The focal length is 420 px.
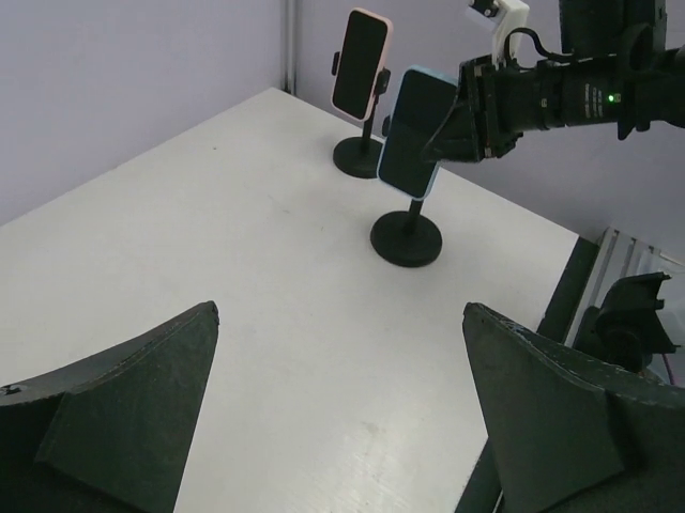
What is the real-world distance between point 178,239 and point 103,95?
0.248m

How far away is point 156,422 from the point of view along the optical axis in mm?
100

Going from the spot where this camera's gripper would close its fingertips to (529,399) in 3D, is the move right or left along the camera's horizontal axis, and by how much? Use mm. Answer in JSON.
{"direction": "right", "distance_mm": 44}

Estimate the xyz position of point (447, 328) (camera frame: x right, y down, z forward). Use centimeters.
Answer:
(13.9, 8.9, 56.9)

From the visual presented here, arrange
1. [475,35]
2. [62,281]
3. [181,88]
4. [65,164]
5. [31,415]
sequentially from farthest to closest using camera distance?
[181,88] > [475,35] > [65,164] > [62,281] > [31,415]

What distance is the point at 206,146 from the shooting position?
0.763 metres

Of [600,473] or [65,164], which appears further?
[65,164]

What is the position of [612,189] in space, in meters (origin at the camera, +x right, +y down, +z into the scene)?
(0.451, -0.124, 0.701)

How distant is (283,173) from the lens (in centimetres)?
73.9

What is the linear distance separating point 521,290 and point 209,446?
47.5 centimetres

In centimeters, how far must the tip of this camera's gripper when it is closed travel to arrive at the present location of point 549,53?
35.5

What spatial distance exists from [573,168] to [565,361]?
739 millimetres

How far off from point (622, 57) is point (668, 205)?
1.512 feet

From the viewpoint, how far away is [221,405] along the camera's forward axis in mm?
469

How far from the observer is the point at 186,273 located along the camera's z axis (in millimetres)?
579

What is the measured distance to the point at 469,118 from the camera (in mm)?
426

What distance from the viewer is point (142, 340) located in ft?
0.347

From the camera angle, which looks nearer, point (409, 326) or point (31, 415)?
point (31, 415)

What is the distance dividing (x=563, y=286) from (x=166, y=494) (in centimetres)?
66.1

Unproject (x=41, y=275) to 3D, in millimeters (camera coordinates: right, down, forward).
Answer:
(-402, 16, 550)

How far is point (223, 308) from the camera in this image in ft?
1.803

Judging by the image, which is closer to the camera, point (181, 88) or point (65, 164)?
point (65, 164)

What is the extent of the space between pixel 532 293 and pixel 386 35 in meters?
0.429

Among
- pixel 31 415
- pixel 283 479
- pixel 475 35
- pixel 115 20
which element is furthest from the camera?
pixel 475 35

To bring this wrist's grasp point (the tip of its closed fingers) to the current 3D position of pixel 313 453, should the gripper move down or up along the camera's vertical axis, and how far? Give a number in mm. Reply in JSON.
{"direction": "down", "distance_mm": 187}

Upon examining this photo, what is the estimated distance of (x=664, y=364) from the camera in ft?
1.840

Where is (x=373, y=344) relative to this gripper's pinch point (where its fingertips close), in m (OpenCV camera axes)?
(0.037, 0.088, 0.391)
